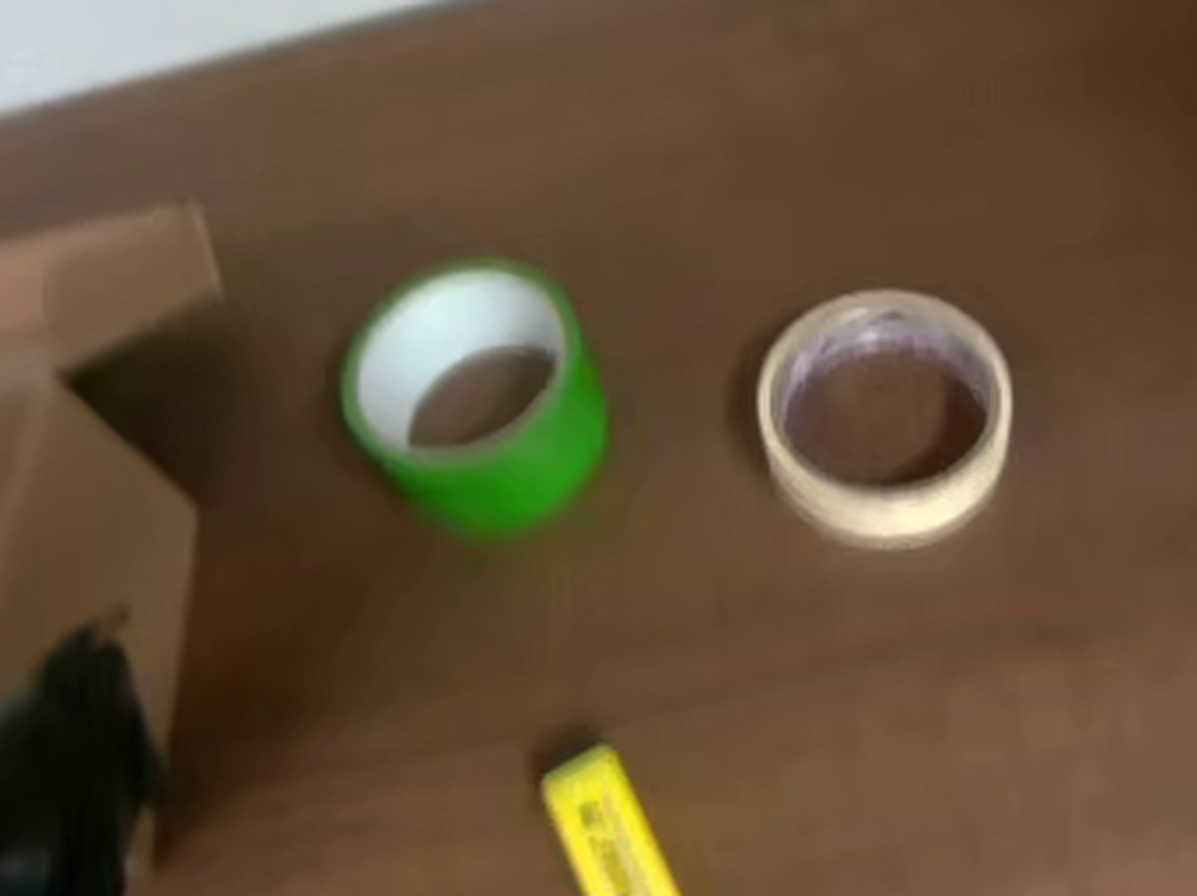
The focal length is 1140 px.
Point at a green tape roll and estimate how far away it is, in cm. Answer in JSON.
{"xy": [491, 484], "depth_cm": 40.0}
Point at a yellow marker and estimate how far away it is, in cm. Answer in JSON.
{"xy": [600, 820], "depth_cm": 34.5}
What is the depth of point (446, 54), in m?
0.601
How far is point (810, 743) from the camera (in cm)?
36.5
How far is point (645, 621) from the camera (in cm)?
39.8
